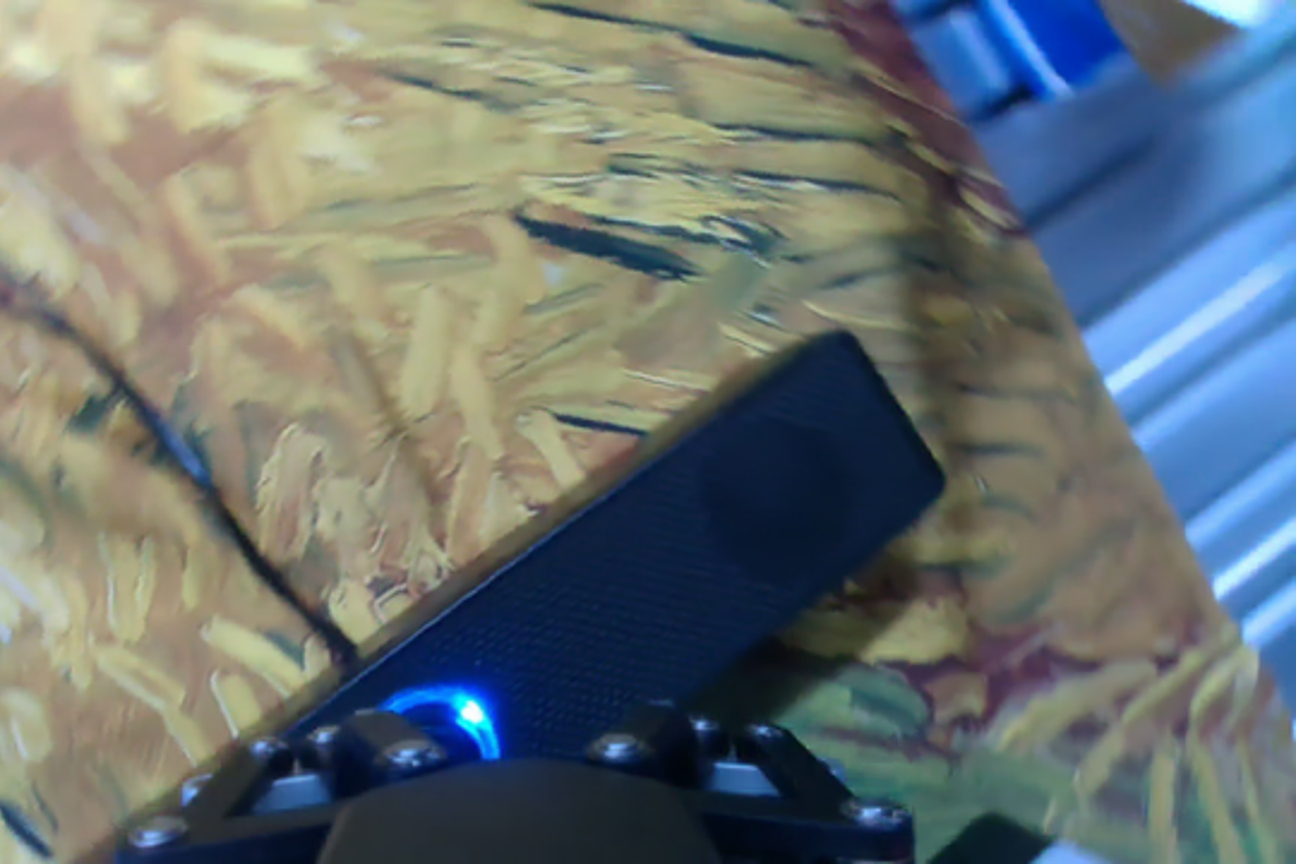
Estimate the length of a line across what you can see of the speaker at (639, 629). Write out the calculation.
Real size ≈ 5.9 cm
Edge pixels: (557, 513), (687, 695)
Size in pixels = sqrt((687 - 557)^2 + (695 - 513)^2) = 224 px
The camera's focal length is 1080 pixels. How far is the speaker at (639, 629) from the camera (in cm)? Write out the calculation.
Depth = focal length * real size / size in pixels = 1080 * 5.9 / 224 = 28.4 cm
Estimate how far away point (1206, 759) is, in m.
0.360
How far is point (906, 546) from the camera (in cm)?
34.8
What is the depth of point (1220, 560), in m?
0.368
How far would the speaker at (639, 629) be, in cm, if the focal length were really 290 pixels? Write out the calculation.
Depth = focal length * real size / size in pixels = 290 * 5.9 / 224 = 7.6 cm
